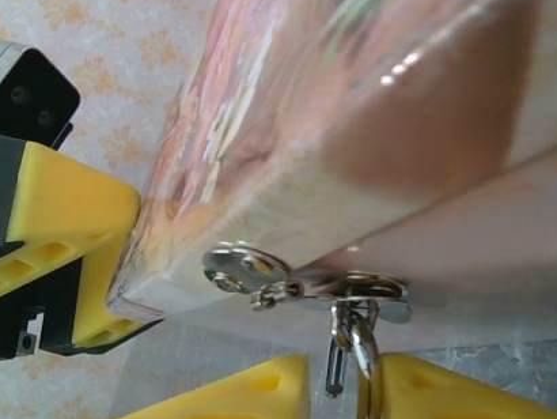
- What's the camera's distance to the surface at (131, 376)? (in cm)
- 63.9 cm.
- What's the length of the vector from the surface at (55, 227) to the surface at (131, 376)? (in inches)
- 20.1 in.
